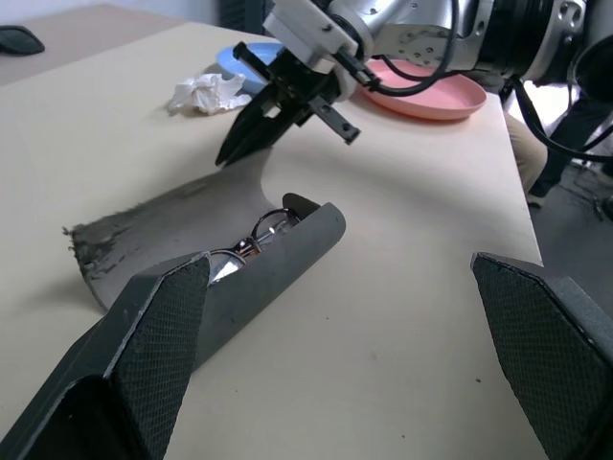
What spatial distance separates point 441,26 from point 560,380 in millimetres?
268

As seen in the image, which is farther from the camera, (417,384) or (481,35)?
(481,35)

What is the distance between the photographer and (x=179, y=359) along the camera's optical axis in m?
0.080

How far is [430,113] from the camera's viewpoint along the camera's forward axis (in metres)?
0.502

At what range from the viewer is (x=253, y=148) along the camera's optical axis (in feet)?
0.985

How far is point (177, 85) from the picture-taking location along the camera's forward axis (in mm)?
433

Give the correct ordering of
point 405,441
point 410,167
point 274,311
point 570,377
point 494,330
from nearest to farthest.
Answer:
1. point 570,377
2. point 494,330
3. point 405,441
4. point 274,311
5. point 410,167

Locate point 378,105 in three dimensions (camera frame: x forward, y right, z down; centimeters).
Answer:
(52.7, 9.7, -17.6)

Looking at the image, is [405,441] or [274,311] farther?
[274,311]

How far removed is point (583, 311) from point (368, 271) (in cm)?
21.3

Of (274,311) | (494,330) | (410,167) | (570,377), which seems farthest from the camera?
(410,167)

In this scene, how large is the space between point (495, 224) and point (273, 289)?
0.753 ft

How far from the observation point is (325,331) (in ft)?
0.772

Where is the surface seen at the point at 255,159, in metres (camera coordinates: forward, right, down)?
(0.307, -0.044, -0.058)

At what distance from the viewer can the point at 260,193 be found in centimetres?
32.1

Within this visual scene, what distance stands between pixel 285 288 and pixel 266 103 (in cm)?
14.6

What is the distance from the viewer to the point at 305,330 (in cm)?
23.4

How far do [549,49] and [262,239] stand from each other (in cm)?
25.0

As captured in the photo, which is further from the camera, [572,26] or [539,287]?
[572,26]

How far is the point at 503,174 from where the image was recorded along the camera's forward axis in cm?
42.0

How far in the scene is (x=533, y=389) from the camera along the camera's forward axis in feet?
0.245

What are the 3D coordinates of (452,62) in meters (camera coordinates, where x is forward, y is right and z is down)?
(0.293, 0.112, -0.132)

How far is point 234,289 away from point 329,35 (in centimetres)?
16.0
